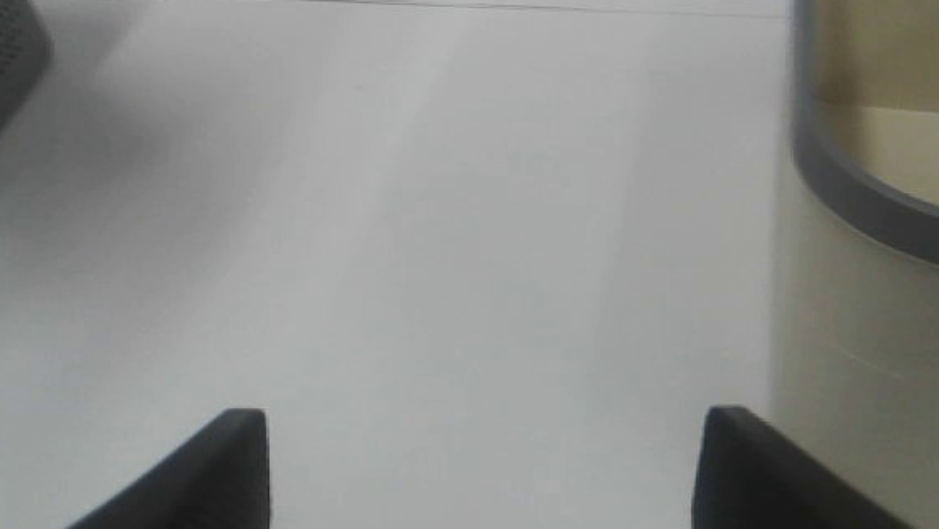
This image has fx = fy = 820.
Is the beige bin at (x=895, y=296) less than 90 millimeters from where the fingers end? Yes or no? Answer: no
